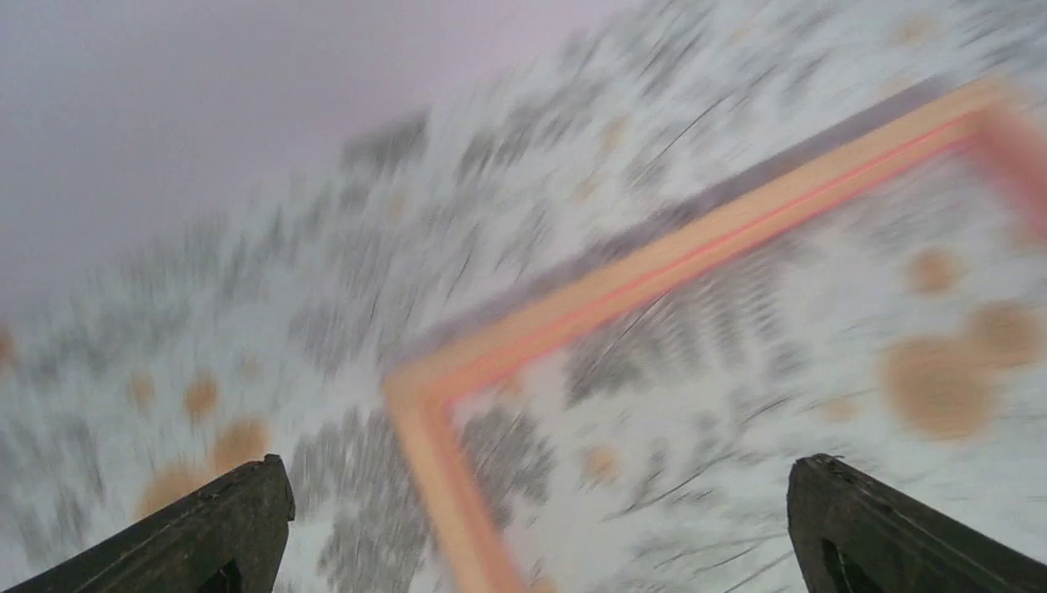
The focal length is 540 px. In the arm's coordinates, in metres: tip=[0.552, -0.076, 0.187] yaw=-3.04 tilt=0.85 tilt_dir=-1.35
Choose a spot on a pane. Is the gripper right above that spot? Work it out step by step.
Pane: at (848, 346)
Going straight down, the gripper lands at: (587, 510)
Offset right in the picture ≈ 0.126 m
Offset up in the picture ≈ 0.069 m
Picture right, in the arm's axes = (cos(yaw), sin(yaw)) = (cos(-3.04), sin(-3.04)) = (-0.995, -0.101)
Picture up, in the arm's axes = (-sin(yaw), cos(yaw)) = (0.101, -0.995)
Move = offset right × picture right + offset up × picture up = 0.126 × (-0.995, -0.101) + 0.069 × (0.101, -0.995) = (-0.118, -0.081) m
Target = tip + move = (0.552, -0.076) + (-0.118, -0.081) = (0.434, -0.157) m
Distance to move = √((-0.118)² + (-0.081)²) = 0.143 m
Lined up (within 0.02 m)? 0.143 ≥ 0.02, so no
